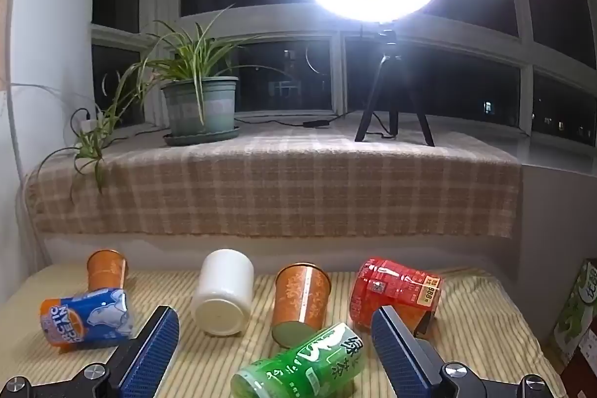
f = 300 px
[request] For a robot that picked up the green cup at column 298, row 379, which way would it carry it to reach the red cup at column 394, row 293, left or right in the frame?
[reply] right
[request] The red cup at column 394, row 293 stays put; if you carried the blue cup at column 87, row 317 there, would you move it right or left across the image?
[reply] right
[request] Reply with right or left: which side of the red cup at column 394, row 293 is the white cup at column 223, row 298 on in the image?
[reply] left
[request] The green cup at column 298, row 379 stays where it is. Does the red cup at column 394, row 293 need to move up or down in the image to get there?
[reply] down
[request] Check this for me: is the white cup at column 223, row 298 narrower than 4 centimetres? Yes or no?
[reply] no
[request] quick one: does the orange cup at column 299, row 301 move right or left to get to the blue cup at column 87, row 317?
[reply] left
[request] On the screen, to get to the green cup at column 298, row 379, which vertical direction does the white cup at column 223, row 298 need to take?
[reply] down
